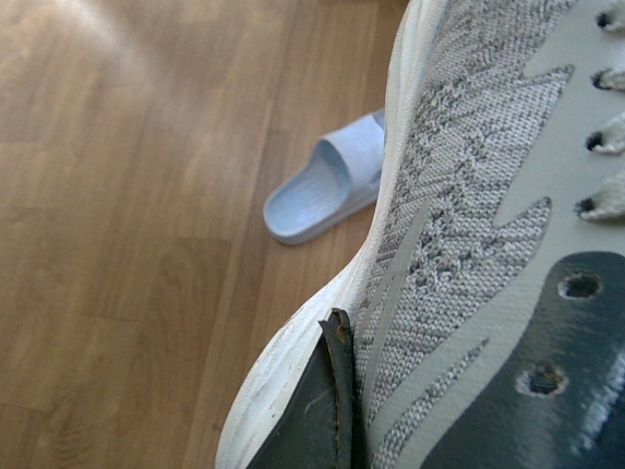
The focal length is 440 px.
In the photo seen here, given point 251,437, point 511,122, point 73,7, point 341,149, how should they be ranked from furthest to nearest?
1. point 73,7
2. point 341,149
3. point 251,437
4. point 511,122

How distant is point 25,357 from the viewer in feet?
2.091

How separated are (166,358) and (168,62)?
0.510m

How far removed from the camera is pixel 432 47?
117 mm

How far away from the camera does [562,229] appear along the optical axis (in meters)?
0.065

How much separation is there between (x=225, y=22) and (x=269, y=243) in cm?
43.8

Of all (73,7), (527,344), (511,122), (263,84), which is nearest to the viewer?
(527,344)

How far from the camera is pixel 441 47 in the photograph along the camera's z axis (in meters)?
0.108

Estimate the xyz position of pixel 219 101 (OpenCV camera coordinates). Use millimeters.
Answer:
(-149, -214, 698)

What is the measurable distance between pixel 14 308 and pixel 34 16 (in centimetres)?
68.8

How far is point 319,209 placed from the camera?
0.557 metres

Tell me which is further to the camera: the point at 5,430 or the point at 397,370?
the point at 5,430

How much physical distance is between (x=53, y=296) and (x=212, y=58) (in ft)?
1.514

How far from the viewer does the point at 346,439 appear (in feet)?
0.206

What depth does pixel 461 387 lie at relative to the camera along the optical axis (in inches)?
2.41

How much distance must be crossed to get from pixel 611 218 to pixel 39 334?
0.753 m

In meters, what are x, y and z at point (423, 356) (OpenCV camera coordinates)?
(0.018, 0.019, 0.069)

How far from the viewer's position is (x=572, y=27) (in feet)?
0.264

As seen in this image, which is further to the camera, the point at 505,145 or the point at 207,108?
the point at 207,108

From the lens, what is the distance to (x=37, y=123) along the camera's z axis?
81.5 centimetres

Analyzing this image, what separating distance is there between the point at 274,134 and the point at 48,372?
0.469 meters

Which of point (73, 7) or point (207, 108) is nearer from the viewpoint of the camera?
point (207, 108)

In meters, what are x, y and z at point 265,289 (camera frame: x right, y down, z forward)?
(-0.061, 0.071, 0.565)
